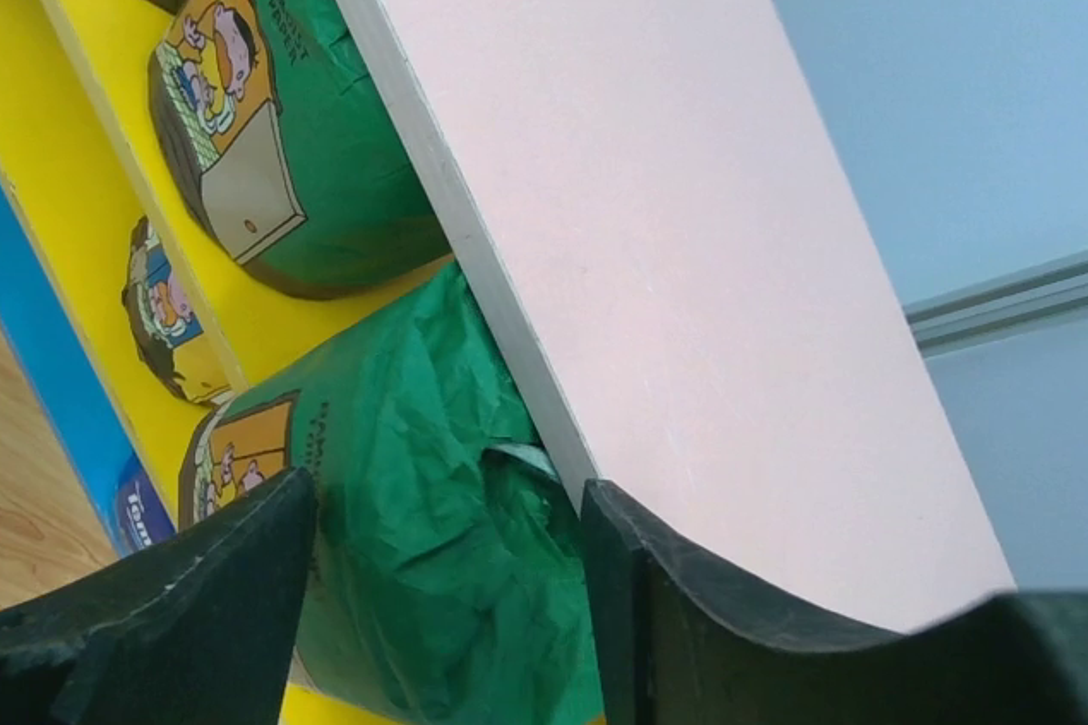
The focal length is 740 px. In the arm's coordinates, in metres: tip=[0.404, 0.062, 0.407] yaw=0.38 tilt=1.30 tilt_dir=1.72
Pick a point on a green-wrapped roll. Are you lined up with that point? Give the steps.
Green-wrapped roll: pixel (441, 561)
Spot straight below the gripper: (444, 490)
Gap right in the image ≈ 0.000 m
Gap up in the image ≈ -0.014 m
Image right, in the arm's axes = (cos(yaw), sin(yaw)) = (cos(0.38), sin(0.38)) = (0.929, 0.371)
Image up, in the arm's axes = (-sin(yaw), cos(yaw)) = (-0.371, 0.929)
Move = gap right × image right + gap up × image up = 0.000 × (0.929, 0.371) + (-0.014) × (-0.371, 0.929) = (0.005, -0.013) m
New position = tip + move = (0.404, 0.062) + (0.005, -0.013) = (0.409, 0.049) m
Distance to move = √(0.005² + (-0.013)²) = 0.014 m
Lined up (within 0.02 m)? 0.014 < 0.02, so yes
